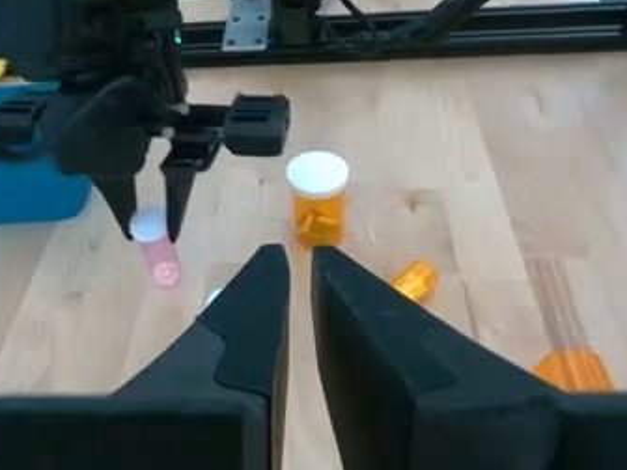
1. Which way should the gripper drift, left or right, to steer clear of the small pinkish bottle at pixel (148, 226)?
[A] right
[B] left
A
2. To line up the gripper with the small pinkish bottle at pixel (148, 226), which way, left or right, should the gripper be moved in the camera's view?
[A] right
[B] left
B
